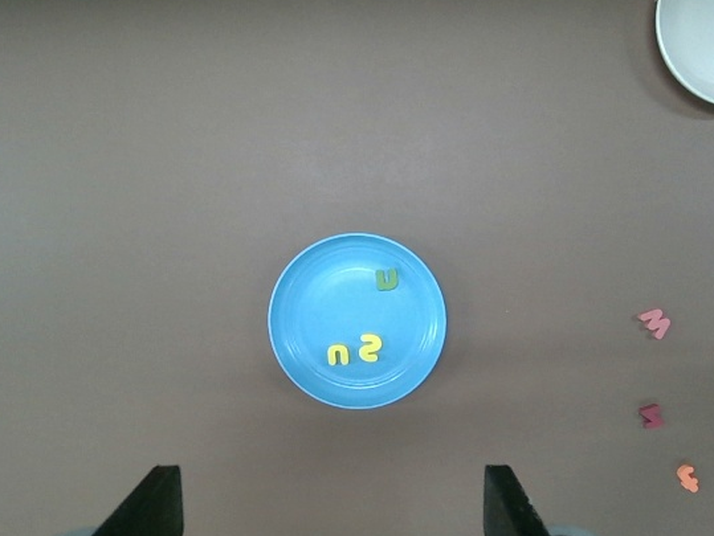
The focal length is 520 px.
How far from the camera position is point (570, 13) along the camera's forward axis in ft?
1.86

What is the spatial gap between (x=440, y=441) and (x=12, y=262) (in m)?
0.55

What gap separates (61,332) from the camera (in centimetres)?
60.8

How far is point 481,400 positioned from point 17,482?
56.7cm

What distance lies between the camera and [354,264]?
582mm

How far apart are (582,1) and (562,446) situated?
1.652 feet

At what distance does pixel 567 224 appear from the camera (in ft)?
1.89

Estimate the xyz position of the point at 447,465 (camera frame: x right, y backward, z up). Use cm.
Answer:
(10.6, -59.5, -23.3)

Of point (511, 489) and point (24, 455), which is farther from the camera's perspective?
point (24, 455)

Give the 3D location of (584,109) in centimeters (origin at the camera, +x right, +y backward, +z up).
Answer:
(25.4, -57.0, 17.7)

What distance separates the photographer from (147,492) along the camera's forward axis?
130mm

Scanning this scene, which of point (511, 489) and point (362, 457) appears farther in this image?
point (362, 457)

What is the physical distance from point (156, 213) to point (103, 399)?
0.755 feet

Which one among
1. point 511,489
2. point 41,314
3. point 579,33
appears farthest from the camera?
point 41,314

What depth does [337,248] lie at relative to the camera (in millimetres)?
576

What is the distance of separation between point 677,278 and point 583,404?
17.9 centimetres

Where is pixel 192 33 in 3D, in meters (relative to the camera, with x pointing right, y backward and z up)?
(-0.185, -0.585, 0.263)

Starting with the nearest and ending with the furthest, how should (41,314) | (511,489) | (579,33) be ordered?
1. (511,489)
2. (579,33)
3. (41,314)

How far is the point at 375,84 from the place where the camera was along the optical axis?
22.77 inches

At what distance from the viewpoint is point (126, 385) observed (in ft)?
1.99

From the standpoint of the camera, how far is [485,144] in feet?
1.89

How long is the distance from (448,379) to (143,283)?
0.37 metres

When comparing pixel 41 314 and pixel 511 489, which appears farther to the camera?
pixel 41 314
